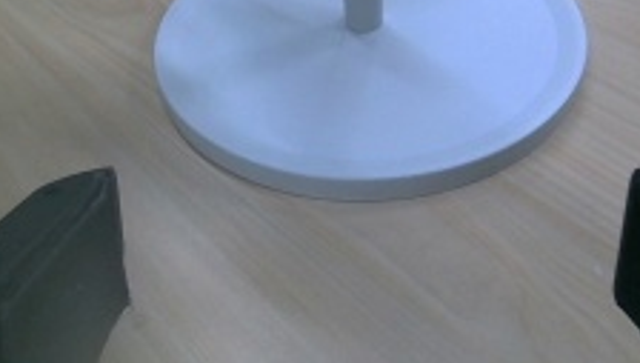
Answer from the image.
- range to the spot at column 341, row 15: 0.311m
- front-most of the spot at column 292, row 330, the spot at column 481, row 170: The spot at column 292, row 330
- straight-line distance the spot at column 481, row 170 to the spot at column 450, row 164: 0.015m
